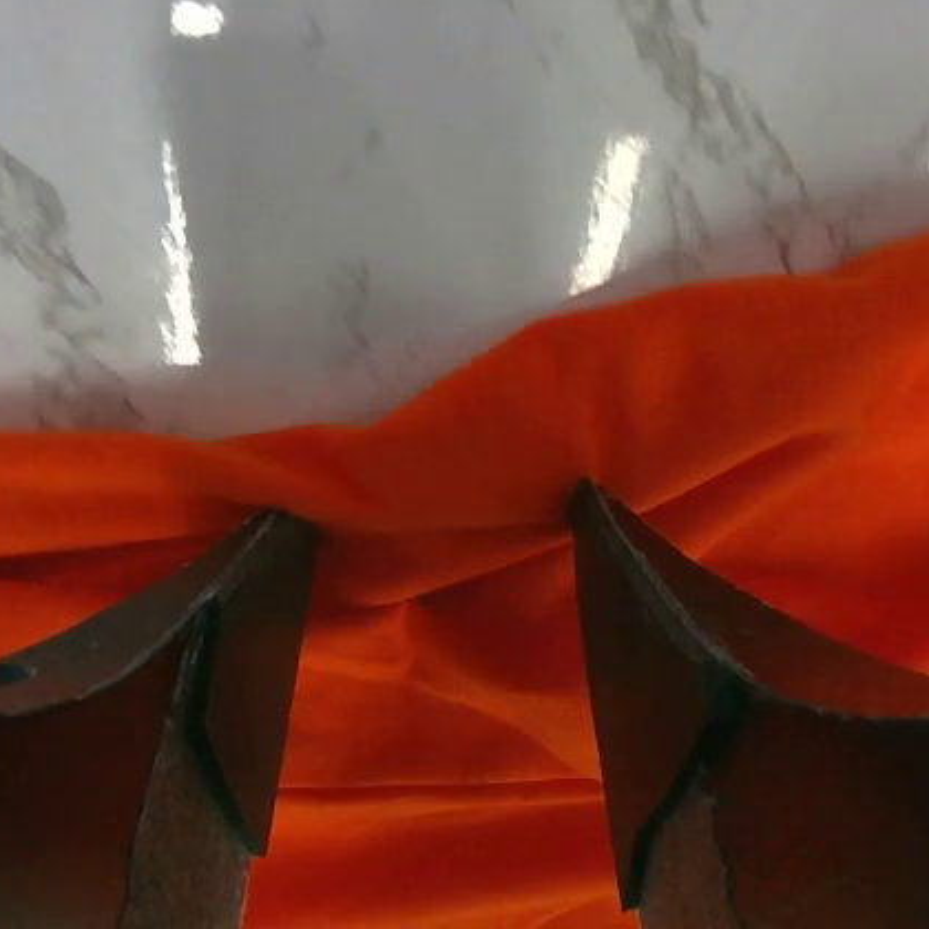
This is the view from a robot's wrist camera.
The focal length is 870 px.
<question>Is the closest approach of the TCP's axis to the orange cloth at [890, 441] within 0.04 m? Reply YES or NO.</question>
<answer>NO</answer>
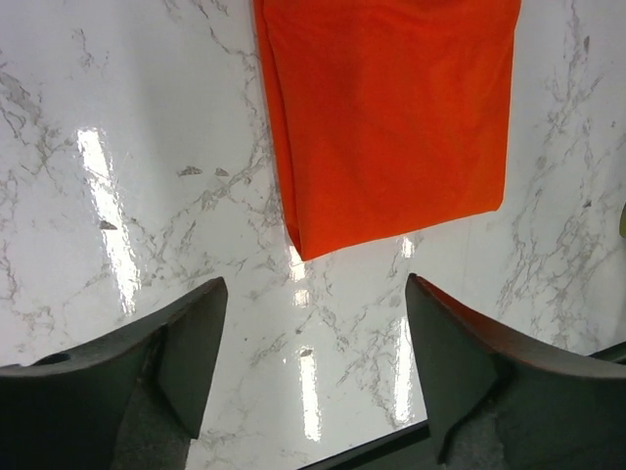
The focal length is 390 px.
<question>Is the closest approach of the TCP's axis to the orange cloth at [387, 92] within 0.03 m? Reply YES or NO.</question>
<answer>NO</answer>
